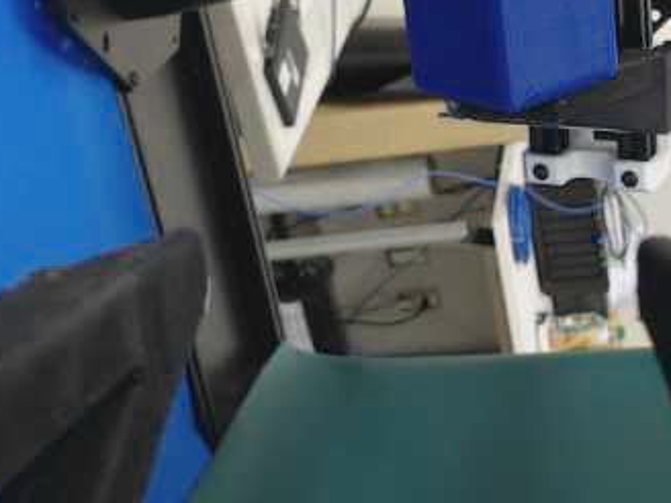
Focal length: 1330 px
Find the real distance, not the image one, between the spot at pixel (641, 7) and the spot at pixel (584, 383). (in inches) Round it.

24

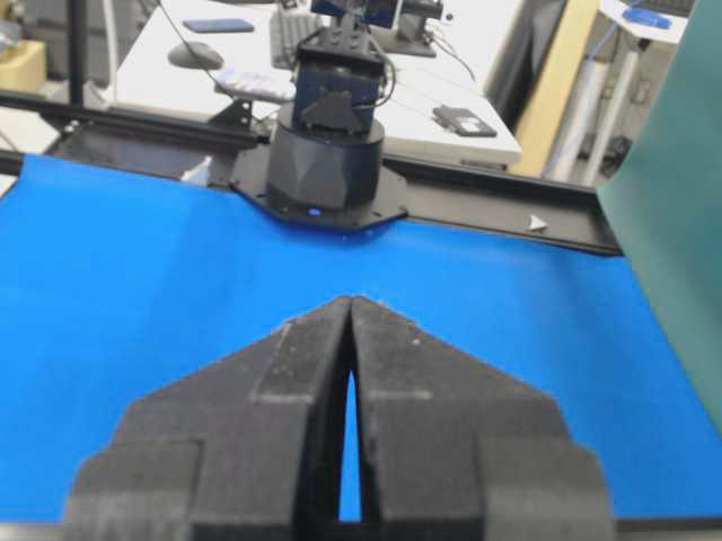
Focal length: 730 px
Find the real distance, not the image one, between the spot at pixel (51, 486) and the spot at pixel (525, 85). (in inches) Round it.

91

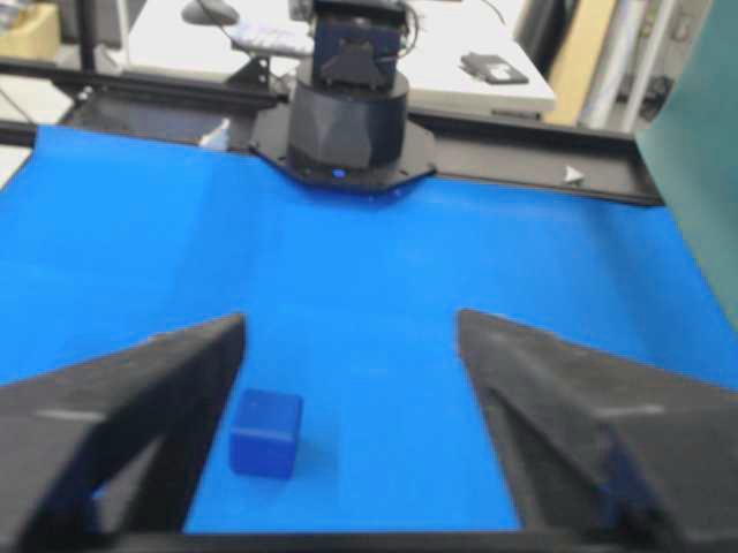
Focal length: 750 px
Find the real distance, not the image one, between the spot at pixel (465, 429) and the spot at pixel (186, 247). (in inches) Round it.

12

